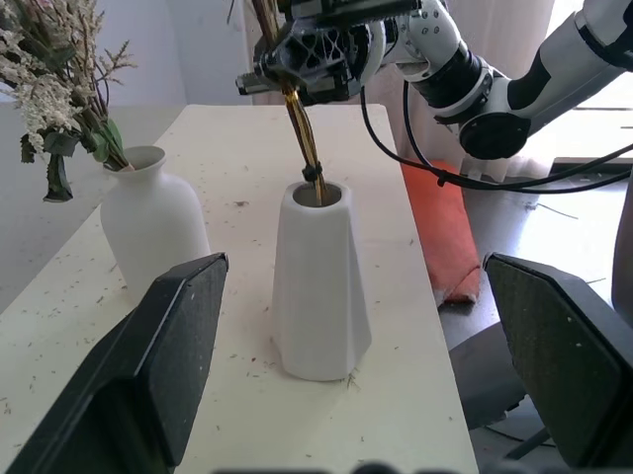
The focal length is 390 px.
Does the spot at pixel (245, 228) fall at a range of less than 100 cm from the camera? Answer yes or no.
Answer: Yes
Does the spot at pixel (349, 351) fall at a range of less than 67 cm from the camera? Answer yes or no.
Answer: Yes
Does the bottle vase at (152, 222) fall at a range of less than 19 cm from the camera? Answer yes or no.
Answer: No
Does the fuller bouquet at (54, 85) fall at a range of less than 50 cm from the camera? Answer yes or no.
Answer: Yes
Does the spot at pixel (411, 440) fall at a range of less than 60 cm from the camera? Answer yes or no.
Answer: Yes
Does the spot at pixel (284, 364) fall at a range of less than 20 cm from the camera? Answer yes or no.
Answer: No
